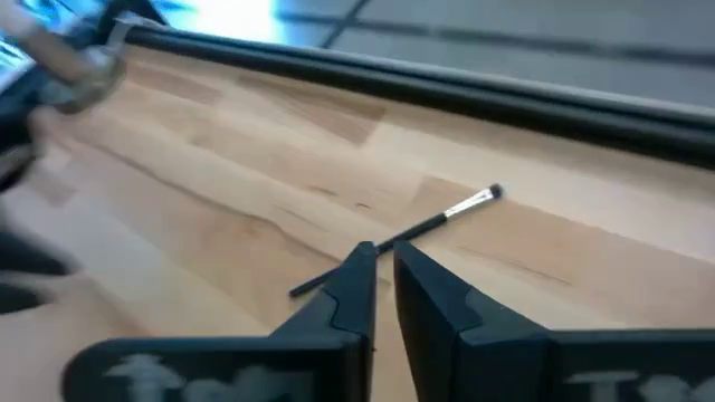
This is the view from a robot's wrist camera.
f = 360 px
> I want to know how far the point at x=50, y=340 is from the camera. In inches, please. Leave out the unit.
10.2
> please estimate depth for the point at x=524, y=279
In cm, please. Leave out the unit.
18.6
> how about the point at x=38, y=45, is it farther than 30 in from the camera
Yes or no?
No
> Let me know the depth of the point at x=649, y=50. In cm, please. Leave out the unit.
124.5
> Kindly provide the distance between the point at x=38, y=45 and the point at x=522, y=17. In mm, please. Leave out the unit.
1646
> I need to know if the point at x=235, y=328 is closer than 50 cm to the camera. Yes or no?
Yes
